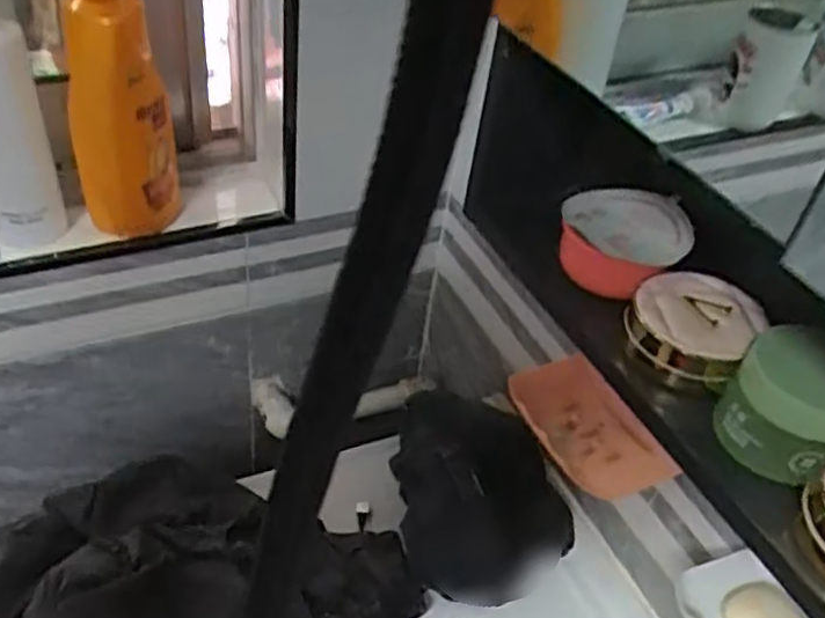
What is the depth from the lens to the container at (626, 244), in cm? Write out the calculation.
Opposite edges: (559, 243), (694, 243)
Physical size across the line of sight: about 8.7 cm
Apparent size = 694 - 559 = 135 px
Focal length: about 790 px
Depth = focal length * physical size / apparent size = 790 * 8.7 / 135 = 50.9 cm
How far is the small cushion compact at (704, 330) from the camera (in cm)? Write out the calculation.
Opposite edges: (638, 287), (740, 361)
Physical size across the line of sight: about 7.3 cm
Apparent size = sqrt((740 - 638)^2 + (361 - 287)^2) = 126 px
Depth = focal length * physical size / apparent size = 790 * 7.3 / 126 = 45.8 cm
